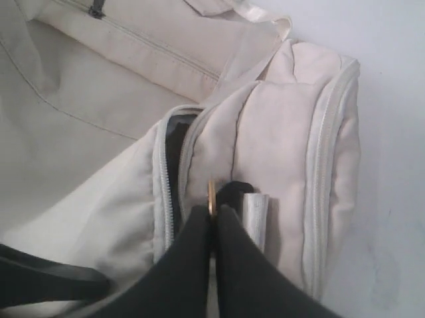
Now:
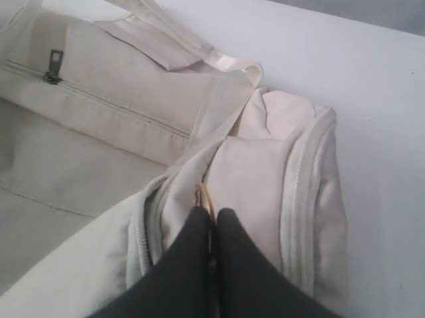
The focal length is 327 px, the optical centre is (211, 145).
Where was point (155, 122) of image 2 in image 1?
[188, 63]
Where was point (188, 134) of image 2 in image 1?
[218, 76]
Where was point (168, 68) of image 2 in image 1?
[202, 13]
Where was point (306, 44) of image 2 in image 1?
[330, 4]
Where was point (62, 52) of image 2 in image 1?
out of view
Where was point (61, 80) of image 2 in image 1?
[104, 15]
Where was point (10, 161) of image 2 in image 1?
[59, 84]
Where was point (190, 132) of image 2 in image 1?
[220, 74]
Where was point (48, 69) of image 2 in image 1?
[92, 4]
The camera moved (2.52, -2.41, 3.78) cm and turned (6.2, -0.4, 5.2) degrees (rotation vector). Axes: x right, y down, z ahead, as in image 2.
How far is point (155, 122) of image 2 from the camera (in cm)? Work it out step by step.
Match in image 1: (188, 63)
Lens distortion: small
With the camera's turn undone = (188, 63) rotated by (-6.2, 0.4, -5.2) degrees = (185, 102)
Shift in x = 185 − 155 = 30 px
Pixels from centre = 185 − 211 = -26 px
Depth = (focal length × move right − pixels from centre × move ahead) / shift = (327 × 2.52 − (-26) × 3.78) / 30 = (824.04 − (-98.28)) / 30 = 922.32 / 30 = 30.7 cm
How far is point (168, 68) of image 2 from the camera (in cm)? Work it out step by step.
Match in image 1: (202, 13)
Lens distortion: small
With the camera's turn undone = (202, 13) rotated by (-6.2, 0.4, -5.2) degrees = (195, 54)
Shift in x = 195 − 168 = 27 px
Pixels from centre = 195 − 211 = -16 px
Depth = (focal length × move right − pixels from centre × move ahead) / shift = (327 × 2.52 − (-16) × 3.78) / 27 = (824.04 − (-60.48)) / 27 = 884.52 / 27 = 32.8 cm
